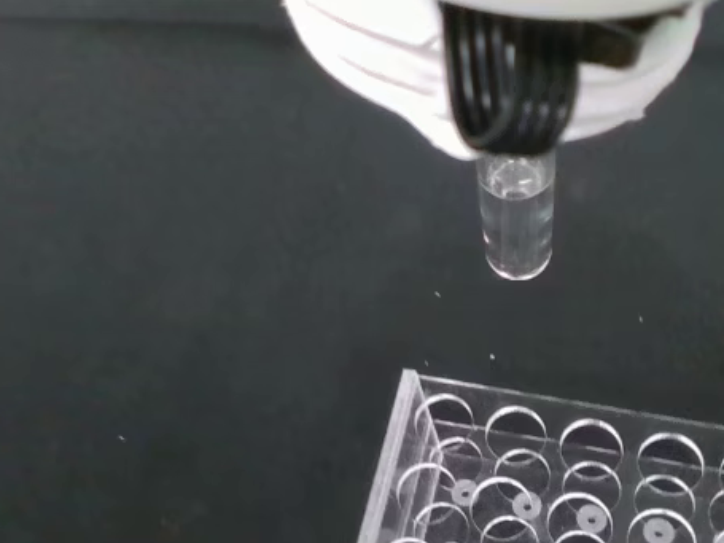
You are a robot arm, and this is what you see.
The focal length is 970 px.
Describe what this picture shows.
A white and black gripper holds a clear vial of colorless liquid above a dark surface, with an empty clear rack with round holes nearby.
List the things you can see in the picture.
Gripper, clear vial of liquid, clear rack, dark surface
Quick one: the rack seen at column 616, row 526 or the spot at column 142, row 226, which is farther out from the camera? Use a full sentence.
Of the spot at column 142, row 226 and the rack seen at column 616, row 526, the more distant from the viewpoint is the spot at column 142, row 226.
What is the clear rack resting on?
A dark surface
